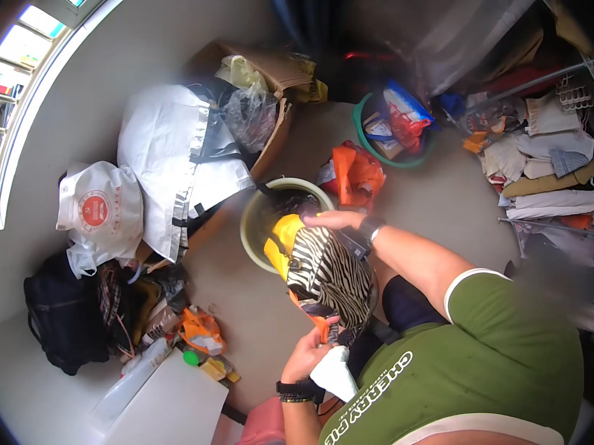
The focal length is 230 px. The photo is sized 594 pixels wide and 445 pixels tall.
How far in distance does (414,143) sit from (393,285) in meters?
0.597

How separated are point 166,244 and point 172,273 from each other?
24.41 inches

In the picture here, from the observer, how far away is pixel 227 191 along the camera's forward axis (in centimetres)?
56.1

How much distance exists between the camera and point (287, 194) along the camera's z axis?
0.856 m

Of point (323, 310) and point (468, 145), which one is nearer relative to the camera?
point (323, 310)

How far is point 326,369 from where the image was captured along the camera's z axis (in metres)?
0.319

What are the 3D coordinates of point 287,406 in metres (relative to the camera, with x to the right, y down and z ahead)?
(-0.018, 0.328, 0.312)

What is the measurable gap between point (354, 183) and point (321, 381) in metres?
0.819

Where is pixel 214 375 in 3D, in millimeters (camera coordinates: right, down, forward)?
(-471, 867, 1022)

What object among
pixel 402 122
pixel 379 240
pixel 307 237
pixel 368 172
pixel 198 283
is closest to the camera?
pixel 379 240

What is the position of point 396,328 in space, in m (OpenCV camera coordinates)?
(0.233, 0.244, 0.455)

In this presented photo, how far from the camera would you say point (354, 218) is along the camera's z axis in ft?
1.485

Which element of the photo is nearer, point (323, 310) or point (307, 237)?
point (323, 310)

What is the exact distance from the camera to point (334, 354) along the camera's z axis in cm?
32.5

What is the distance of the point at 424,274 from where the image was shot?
0.312 metres

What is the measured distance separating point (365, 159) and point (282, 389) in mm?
894

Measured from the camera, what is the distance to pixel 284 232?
0.575 m

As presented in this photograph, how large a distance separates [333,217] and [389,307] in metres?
0.324

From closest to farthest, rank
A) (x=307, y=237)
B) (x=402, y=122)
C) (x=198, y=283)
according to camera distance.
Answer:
(x=307, y=237) → (x=402, y=122) → (x=198, y=283)

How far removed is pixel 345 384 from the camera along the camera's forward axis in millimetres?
277

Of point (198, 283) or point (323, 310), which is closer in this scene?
point (323, 310)

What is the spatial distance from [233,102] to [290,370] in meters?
0.687

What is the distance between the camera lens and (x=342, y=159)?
2.834 feet
